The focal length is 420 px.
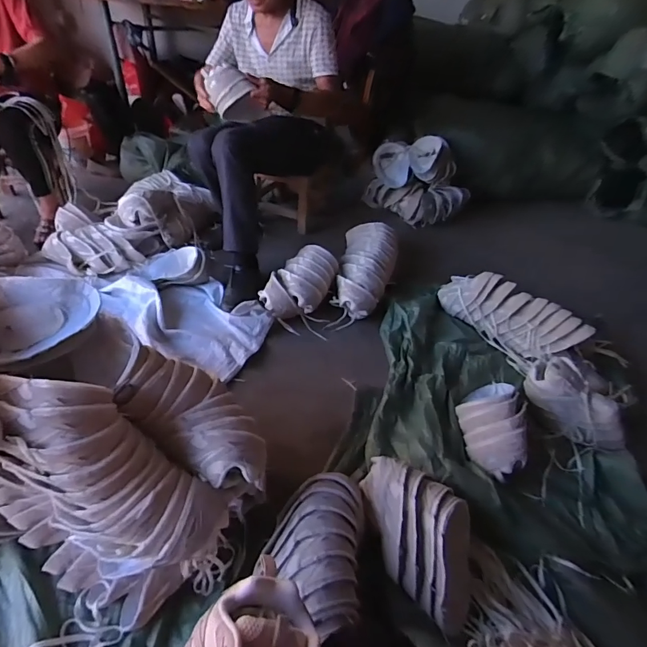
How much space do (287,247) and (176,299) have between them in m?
0.653

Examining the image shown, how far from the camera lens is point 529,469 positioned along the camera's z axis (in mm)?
1008

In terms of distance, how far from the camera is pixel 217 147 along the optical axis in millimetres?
1430

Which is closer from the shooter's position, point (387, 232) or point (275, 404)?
point (275, 404)

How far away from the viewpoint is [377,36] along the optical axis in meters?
2.030

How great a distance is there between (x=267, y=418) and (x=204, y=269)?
647 mm

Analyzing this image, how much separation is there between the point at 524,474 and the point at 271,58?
5.313ft

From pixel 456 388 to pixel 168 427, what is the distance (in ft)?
2.865

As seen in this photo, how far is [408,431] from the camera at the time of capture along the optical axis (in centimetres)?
109.4

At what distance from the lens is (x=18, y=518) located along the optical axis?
0.754 meters

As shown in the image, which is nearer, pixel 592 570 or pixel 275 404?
pixel 592 570

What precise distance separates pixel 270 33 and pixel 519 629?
187.2 centimetres

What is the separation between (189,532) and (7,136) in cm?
163.9

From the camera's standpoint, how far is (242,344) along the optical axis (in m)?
1.339

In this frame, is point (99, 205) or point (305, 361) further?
point (99, 205)

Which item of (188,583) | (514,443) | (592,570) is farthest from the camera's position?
(514,443)

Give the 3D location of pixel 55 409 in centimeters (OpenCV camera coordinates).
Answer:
(-40.0, 12.9, 61.6)

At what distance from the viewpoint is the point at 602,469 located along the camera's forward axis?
3.618 ft

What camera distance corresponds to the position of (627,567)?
889 mm

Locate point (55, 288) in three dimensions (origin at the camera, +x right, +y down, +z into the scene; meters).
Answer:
(-0.496, -0.063, 0.767)

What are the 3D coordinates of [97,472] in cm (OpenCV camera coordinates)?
(-33.8, 22.2, 61.6)

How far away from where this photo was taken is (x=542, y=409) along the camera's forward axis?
1.245 meters

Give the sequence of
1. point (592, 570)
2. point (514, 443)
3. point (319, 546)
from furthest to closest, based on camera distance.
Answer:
point (514, 443)
point (592, 570)
point (319, 546)
